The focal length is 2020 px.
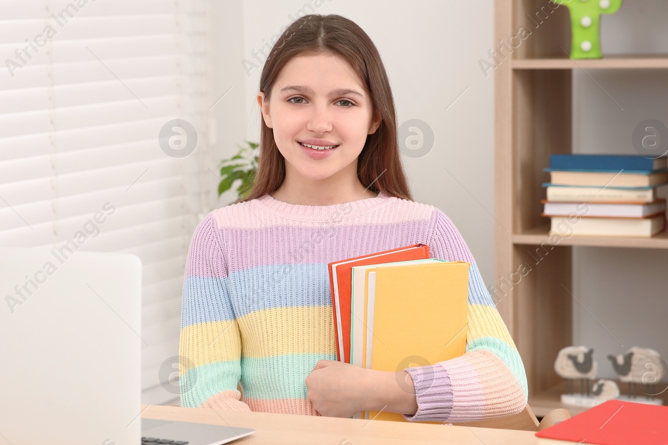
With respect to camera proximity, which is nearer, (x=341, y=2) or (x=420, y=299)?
(x=420, y=299)

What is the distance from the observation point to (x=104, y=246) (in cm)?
544

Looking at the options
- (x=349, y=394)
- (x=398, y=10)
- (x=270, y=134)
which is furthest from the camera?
(x=398, y=10)

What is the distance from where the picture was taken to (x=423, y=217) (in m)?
3.40

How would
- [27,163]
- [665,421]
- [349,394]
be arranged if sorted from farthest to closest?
[27,163] > [349,394] > [665,421]

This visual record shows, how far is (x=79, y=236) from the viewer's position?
527cm

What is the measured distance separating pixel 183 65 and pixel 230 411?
342 centimetres

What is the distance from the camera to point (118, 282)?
6.95 ft

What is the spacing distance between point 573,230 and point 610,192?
0.15 m

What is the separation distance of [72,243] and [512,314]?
1.15 meters

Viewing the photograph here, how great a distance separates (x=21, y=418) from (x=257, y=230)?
3.98 ft

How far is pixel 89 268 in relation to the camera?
2.15m

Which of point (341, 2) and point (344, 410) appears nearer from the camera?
point (344, 410)

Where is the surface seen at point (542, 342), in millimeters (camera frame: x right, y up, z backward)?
(561, -323, -5424)

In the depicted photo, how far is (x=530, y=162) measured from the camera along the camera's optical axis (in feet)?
17.2

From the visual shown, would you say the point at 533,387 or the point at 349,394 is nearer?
the point at 349,394

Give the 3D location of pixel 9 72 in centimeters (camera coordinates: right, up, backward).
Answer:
(-78, 36, -484)

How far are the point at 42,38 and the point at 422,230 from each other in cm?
195

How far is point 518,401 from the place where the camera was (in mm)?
2995

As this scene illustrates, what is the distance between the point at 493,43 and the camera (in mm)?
5506

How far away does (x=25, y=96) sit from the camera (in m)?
4.96

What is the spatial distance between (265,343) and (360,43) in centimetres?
53

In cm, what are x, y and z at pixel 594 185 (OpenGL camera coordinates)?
(64, 9, -500)
